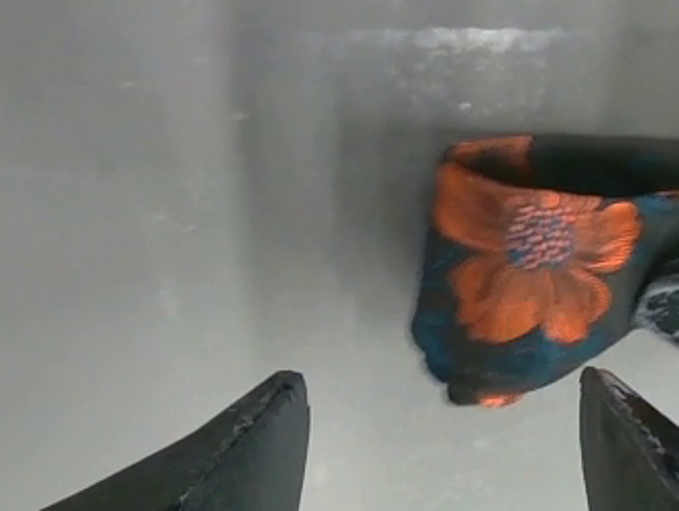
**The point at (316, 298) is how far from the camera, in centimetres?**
Depth: 18.5 centimetres.

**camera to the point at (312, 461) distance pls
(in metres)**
0.201 metres.

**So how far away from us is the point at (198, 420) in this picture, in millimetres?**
Close to 189 millimetres.

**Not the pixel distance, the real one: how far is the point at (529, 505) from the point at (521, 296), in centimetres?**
Approximately 8.6 centimetres.

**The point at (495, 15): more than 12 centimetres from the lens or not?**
Yep.

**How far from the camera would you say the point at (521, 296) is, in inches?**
About 6.7 inches from the camera.

